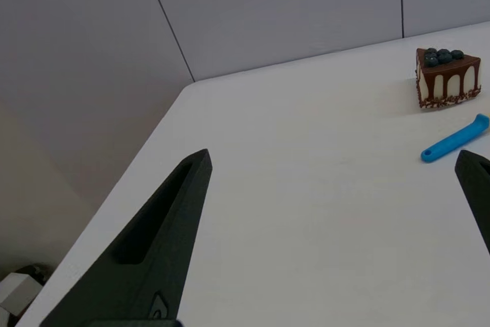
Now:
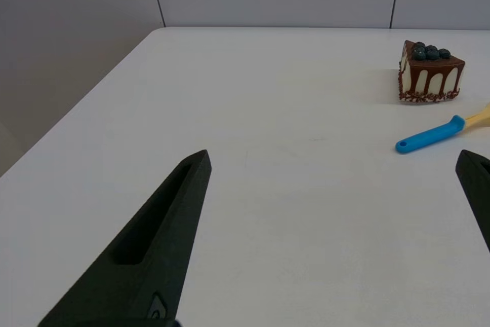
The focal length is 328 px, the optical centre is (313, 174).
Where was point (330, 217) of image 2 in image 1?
[363, 237]
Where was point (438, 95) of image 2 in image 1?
[459, 96]
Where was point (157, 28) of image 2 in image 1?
[187, 85]
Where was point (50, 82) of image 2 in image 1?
[108, 147]
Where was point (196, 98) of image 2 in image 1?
[228, 142]
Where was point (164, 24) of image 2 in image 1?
[193, 79]
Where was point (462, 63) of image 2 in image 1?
[478, 59]
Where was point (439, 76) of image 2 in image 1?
[456, 77]
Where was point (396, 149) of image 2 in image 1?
[421, 159]
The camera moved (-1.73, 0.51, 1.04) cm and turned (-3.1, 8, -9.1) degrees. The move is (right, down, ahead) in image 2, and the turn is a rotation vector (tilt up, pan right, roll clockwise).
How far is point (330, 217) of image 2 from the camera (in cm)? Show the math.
In image 1: (363, 237)
Lens distortion: small
Corrected for the turn = (363, 237) rotated by (3.1, -8, 9.1) degrees = (308, 222)
Disparity in x = 308 - 330 = -22 px
Pixels from centre = 308 - 313 = -5 px
Depth = (focal length · move right - pixels from centre · move ahead) / disparity = (328 · (-1.73) - (-5) · 1.04) / (-22) = (-567.44 - (-5.2)) / (-22) = -562.24 / (-22) = 25.6 cm
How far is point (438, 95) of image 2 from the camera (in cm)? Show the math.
In image 1: (459, 96)
Lens distortion: small
Corrected for the turn = (459, 96) rotated by (3.1, -8, 9.1) degrees = (420, 101)
Disparity in x = 420 - 438 = -18 px
Pixels from centre = 420 - 313 = 107 px
Depth = (focal length · move right - pixels from centre · move ahead) / disparity = (328 · (-1.73) - 107 · 1.04) / (-18) = (-567.44 - 111.28) / (-18) = -678.72 / (-18) = 37.7 cm
